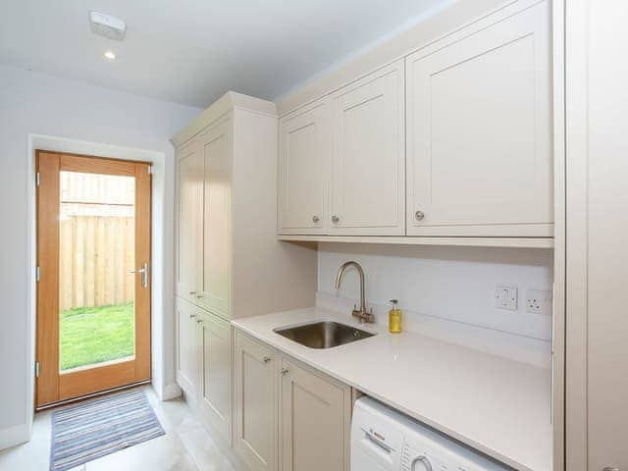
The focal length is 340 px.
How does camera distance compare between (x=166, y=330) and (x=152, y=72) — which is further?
(x=166, y=330)

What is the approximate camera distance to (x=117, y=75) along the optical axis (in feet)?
7.74

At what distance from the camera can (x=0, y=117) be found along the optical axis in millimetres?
2189

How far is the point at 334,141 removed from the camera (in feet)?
5.71

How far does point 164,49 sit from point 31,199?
4.60ft

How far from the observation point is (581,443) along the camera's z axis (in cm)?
70

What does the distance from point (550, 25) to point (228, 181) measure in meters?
1.62

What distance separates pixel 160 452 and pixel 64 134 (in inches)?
88.8

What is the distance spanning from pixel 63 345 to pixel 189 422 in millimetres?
1245

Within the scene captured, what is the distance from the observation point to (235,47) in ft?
6.61

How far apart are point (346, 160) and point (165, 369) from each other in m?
2.36

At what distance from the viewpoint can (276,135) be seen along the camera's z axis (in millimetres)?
2146

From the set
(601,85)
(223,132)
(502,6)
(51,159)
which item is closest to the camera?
(601,85)

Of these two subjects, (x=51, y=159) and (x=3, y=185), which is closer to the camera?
(x=3, y=185)

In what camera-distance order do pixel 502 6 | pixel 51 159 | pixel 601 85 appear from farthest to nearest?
1. pixel 51 159
2. pixel 502 6
3. pixel 601 85

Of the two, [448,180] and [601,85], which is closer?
[601,85]

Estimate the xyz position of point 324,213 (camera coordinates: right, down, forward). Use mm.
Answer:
(56, -119, 1822)

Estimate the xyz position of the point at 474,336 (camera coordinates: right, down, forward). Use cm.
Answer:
(72, 45, 151)

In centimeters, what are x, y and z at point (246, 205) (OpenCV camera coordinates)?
(-40, -18, 203)

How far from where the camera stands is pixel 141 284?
3.02m

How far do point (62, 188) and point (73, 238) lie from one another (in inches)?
16.1

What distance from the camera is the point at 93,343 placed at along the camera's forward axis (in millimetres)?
2873

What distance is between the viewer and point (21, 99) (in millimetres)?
2258
